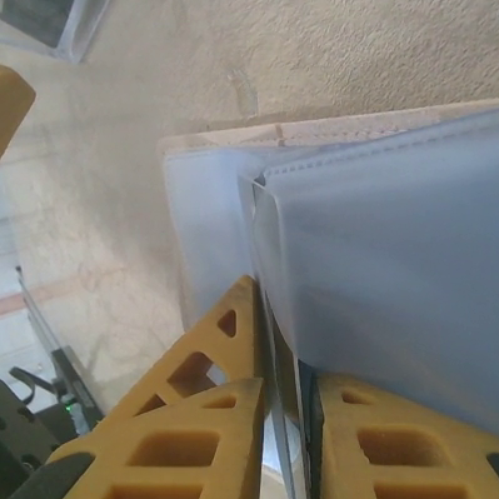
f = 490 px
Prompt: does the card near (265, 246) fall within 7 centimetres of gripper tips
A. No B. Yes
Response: B

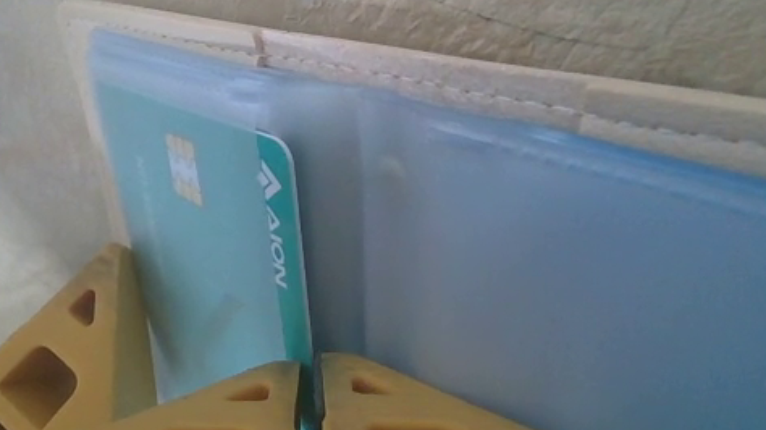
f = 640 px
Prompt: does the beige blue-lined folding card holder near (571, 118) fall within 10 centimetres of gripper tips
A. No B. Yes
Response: B

